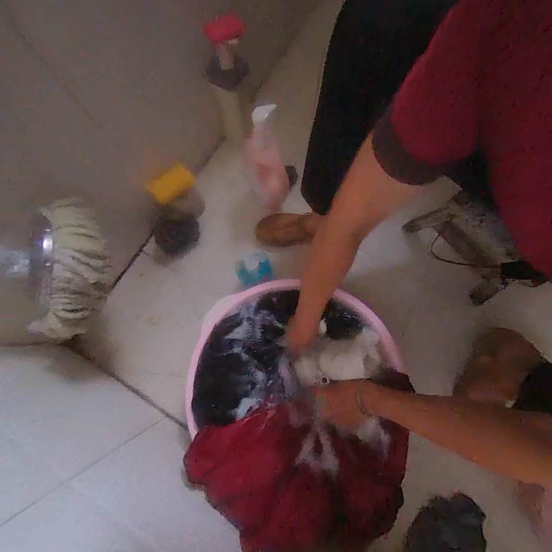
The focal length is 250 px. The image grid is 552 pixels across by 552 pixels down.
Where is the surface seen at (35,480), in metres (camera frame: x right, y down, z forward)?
(-0.285, 0.243, 0.294)

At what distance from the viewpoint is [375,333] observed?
46.7 centimetres

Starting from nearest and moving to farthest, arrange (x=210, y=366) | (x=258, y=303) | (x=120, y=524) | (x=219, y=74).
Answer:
(x=120, y=524) → (x=210, y=366) → (x=258, y=303) → (x=219, y=74)

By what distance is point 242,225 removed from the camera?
0.725 meters

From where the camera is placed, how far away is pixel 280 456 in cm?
39.7

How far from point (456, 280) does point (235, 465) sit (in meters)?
0.631

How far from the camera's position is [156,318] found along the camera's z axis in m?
0.638

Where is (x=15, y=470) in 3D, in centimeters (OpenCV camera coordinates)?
(-31.1, 23.3, 29.6)

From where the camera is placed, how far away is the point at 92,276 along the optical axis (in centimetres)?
36.7

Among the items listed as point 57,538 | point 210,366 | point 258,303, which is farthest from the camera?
point 258,303

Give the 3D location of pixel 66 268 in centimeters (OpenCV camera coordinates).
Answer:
(-29.7, -1.1, 35.1)

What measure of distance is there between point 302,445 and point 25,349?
22.67 inches

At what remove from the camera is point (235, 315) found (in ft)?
1.570

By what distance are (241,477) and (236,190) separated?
2.110ft

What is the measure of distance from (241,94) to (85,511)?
0.829 m

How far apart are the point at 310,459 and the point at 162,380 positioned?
386 millimetres

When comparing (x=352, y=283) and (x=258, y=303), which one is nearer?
(x=258, y=303)

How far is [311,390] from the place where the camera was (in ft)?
1.533

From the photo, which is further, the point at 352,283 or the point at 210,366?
the point at 352,283

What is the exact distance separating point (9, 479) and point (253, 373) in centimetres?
31.8

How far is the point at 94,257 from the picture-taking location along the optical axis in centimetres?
37.0

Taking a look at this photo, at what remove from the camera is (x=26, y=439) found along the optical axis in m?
0.340

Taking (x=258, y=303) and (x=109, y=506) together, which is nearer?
(x=109, y=506)
